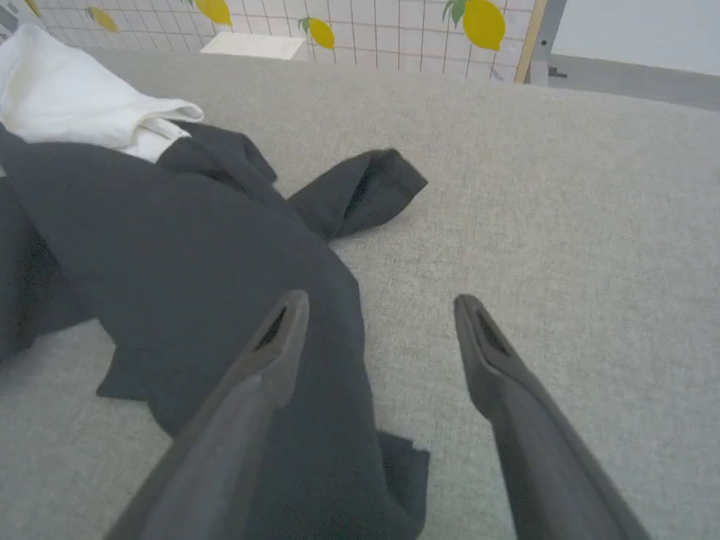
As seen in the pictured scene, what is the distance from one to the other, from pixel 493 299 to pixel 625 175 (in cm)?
13.7

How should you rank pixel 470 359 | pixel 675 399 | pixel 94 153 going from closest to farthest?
pixel 470 359 → pixel 675 399 → pixel 94 153

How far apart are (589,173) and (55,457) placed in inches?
12.65

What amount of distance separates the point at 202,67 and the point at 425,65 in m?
0.56

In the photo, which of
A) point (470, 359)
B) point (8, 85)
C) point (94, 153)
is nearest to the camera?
point (470, 359)

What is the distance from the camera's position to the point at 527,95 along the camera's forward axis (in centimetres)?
28.8

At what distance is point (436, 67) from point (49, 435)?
0.83 meters

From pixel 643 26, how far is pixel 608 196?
831 mm

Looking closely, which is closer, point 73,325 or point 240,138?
point 73,325

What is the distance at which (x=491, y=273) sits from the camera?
0.623 feet

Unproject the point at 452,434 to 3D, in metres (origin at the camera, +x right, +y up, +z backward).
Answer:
(0.038, -0.067, -0.150)

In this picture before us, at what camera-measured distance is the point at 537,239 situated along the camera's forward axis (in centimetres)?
20.1

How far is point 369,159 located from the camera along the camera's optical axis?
18.7cm

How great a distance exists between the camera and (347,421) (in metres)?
0.13

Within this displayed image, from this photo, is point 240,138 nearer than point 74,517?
No

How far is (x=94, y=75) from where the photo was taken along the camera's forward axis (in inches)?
9.58

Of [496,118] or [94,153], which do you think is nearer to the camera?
[94,153]

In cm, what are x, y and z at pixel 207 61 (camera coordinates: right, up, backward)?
(-14.4, 19.6, -34.4)

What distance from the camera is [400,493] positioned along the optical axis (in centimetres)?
13.7

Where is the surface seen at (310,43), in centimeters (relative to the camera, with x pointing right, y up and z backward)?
(-11.0, 50.2, -80.8)

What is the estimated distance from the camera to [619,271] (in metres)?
0.19

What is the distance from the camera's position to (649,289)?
18.2 centimetres

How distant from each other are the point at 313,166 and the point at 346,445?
174 millimetres
